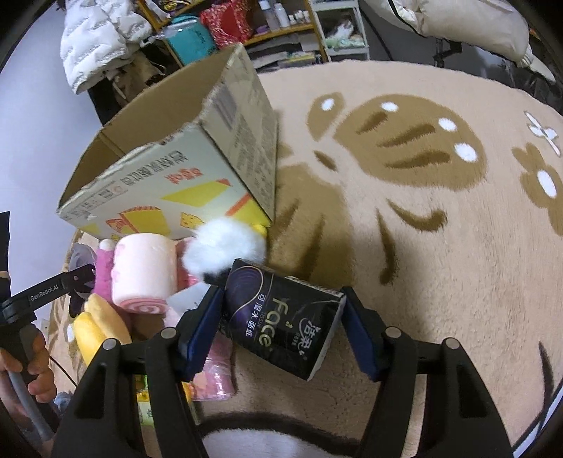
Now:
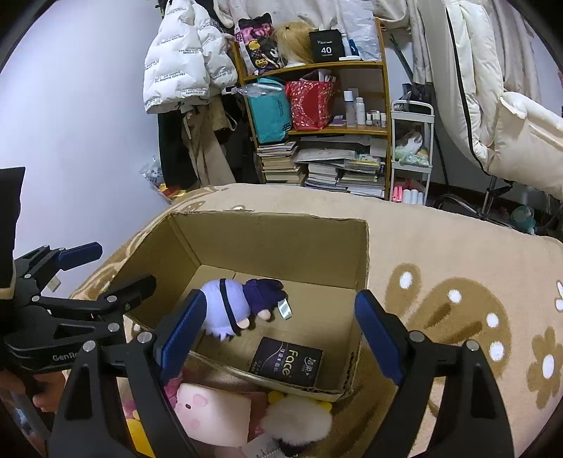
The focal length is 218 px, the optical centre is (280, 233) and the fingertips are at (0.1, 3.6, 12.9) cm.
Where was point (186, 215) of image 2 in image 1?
[110, 124]
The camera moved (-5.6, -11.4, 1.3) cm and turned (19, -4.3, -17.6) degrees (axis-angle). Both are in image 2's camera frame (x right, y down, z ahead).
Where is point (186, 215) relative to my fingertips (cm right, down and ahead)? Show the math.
Match in image 1: (110, 124)
Lens distortion: too large to triangulate
Depth by eye: about 25.7 cm
Right of the camera: about -12.0 cm
Down from the camera: about -2.3 cm
From the fingertips = (right, down, depth) - fingertips = (-12.0, -2.3, 25.7) - (0.1, 3.6, 12.9) = (-12.1, -5.9, 12.8) cm
Between the fingers? no
